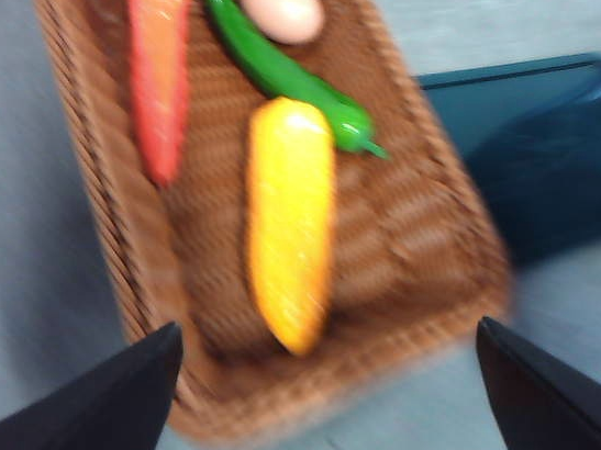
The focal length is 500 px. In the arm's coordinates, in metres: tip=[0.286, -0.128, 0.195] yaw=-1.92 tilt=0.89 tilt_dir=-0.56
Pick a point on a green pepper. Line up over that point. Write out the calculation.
Green pepper: pixel (285, 71)
Where the gripper would land: (270, 400)
Gap right in the picture ≈ -0.001 m
Gap up in the picture ≈ 0.204 m
Picture right, in the arm's axes = (cos(yaw), sin(yaw)) = (cos(-1.92), sin(-1.92)) = (-0.342, -0.940)
Picture up, in the arm's axes = (-sin(yaw), cos(yaw)) = (0.940, -0.342)
Move = gap right * picture right + gap up * picture up = -0.001 * (-0.342, -0.940) + 0.204 * (0.940, -0.342) = (0.192, -0.069) m
Goal = tip + move = (0.286, -0.128) + (0.192, -0.069) = (0.478, -0.197) m
Length of the move = sqrt(0.192^2 + (-0.069)^2) = 0.204 m
Lined up before moving (within 0.02 m)? 0.204 >= 0.02, so no
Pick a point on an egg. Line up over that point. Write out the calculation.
Egg: pixel (281, 6)
Where the gripper would land: (270, 400)
Gap right in the picture ≈ -0.007 m, after correcting for the viewing angle (in raw pixels, the point is right of the landing spot)
Gap up in the picture ≈ 0.249 m
Picture right, in the arm's axes = (cos(yaw), sin(yaw)) = (cos(-1.92), sin(-1.92)) = (-0.342, -0.940)
Picture up, in the arm's axes = (-sin(yaw), cos(yaw)) = (0.940, -0.342)
Move = gap right * picture right + gap up * picture up = -0.007 * (-0.342, -0.940) + 0.249 * (0.940, -0.342) = (0.236, -0.079) m
Goal = tip + move = (0.286, -0.128) + (0.236, -0.079) = (0.522, -0.207) m
Length of the move = sqrt(0.236^2 + (-0.079)^2) = 0.249 m
Lined up before moving (within 0.02 m)? 0.249 >= 0.02, so no
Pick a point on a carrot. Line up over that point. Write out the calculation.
Carrot: pixel (156, 54)
Where the gripper would land: (270, 400)
Gap right in the picture ≈ -0.075 m
Gap up in the picture ≈ 0.180 m
Picture right, in the arm's axes = (cos(yaw), sin(yaw)) = (cos(-1.92), sin(-1.92)) = (-0.342, -0.940)
Picture up, in the arm's axes = (-sin(yaw), cos(yaw)) = (0.940, -0.342)
Move = gap right * picture right + gap up * picture up = -0.075 * (-0.342, -0.940) + 0.180 * (0.940, -0.342) = (0.195, 0.009) m
Goal = tip + move = (0.286, -0.128) + (0.195, 0.009) = (0.481, -0.119) m
Length of the move = sqrt(0.195^2 + 0.009^2) = 0.195 m
Lined up before moving (within 0.02 m)? 0.195 >= 0.02, so no
